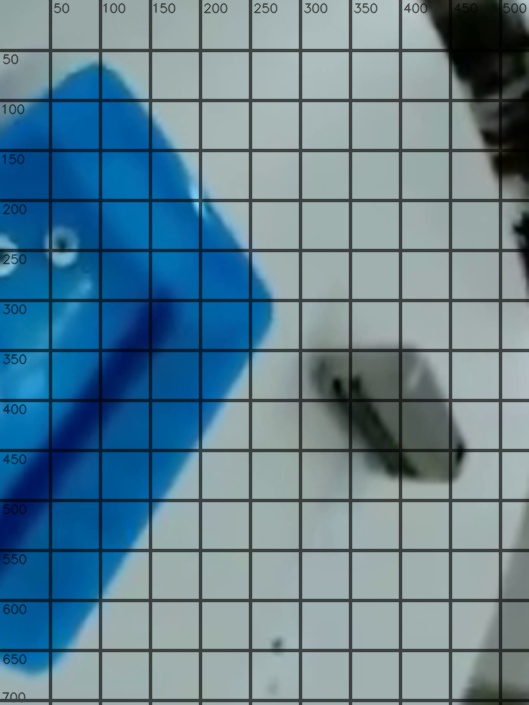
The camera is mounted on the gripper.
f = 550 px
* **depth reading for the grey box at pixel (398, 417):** 0.325m
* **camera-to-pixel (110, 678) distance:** 0.219m
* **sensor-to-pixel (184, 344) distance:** 0.229m
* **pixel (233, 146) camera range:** 0.291m
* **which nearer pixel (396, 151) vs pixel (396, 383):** pixel (396, 383)
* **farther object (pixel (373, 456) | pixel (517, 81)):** pixel (517, 81)
